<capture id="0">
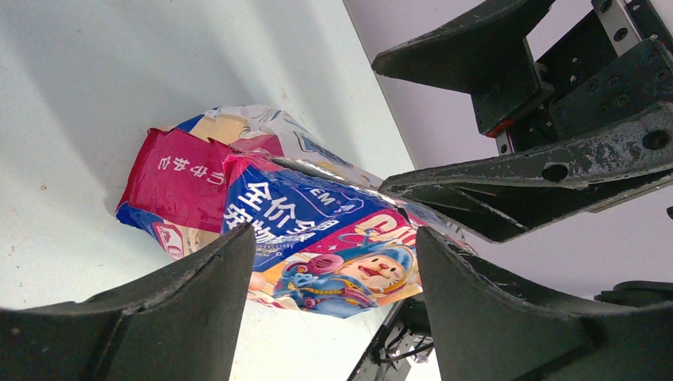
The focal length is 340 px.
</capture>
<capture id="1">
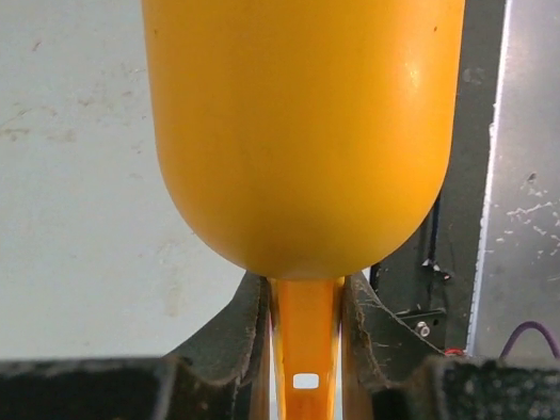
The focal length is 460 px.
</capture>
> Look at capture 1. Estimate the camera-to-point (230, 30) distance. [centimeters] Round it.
6 centimetres
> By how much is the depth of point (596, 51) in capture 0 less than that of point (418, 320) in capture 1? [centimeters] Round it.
23 centimetres
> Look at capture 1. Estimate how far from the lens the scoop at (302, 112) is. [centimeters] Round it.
6 centimetres
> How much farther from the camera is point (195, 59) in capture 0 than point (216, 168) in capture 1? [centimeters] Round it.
36 centimetres
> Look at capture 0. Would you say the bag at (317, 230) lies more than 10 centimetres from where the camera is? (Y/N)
Y
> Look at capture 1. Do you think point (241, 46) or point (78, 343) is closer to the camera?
Point (241, 46)
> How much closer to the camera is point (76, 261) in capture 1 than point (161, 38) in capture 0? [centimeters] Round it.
11 centimetres
